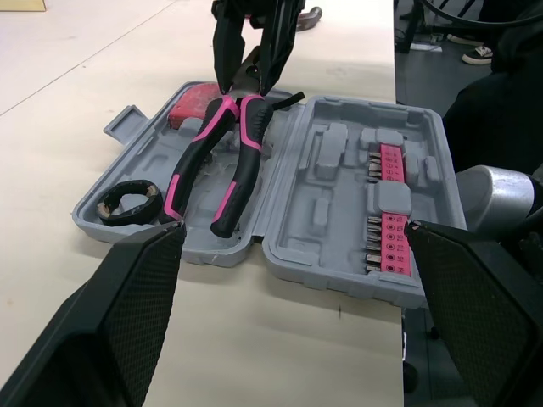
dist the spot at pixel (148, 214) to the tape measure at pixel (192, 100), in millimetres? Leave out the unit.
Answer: 138
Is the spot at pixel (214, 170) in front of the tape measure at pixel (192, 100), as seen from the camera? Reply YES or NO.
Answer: YES
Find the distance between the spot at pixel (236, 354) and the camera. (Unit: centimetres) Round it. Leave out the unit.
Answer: 17
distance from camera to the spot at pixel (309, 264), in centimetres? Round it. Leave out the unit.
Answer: 18
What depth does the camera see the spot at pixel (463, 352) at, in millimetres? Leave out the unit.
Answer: 74
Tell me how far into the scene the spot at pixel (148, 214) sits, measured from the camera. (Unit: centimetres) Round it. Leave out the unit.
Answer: 22
